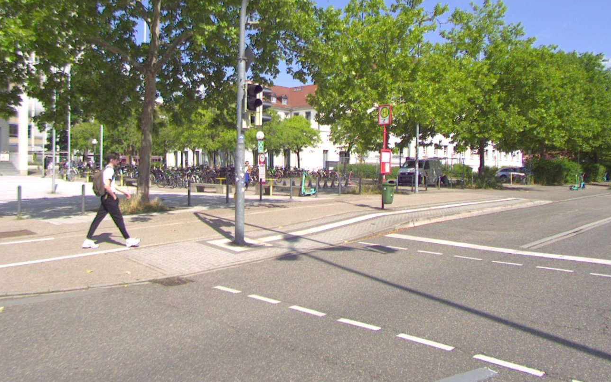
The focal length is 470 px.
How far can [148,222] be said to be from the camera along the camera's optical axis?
440 inches

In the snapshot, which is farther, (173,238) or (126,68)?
(126,68)

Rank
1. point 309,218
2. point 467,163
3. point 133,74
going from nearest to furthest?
point 309,218, point 133,74, point 467,163

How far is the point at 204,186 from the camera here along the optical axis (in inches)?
1048

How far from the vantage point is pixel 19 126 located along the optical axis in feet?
136

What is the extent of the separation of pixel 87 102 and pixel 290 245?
9.04m

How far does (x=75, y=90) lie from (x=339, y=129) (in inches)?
1223

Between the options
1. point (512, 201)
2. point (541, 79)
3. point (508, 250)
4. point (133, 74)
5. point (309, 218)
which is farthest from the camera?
point (541, 79)

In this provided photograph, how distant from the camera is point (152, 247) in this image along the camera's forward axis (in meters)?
8.74

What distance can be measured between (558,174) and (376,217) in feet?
130

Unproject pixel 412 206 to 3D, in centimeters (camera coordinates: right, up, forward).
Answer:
(344, -47, 1584)

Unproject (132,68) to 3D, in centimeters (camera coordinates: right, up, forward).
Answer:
(-545, 370, 1426)

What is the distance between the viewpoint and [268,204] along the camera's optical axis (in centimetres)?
1505

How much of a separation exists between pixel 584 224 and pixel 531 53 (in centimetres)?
1777

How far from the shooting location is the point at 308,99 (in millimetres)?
25673

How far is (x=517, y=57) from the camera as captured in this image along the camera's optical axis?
97.2ft

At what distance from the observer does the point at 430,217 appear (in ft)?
45.3

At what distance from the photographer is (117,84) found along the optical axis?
14.3 metres

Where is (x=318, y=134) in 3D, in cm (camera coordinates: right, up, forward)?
(118, 539, 4684)

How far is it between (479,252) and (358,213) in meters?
4.70

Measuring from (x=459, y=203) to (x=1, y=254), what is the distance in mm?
14603

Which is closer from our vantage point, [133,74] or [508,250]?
[508,250]

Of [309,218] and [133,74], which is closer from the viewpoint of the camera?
[309,218]
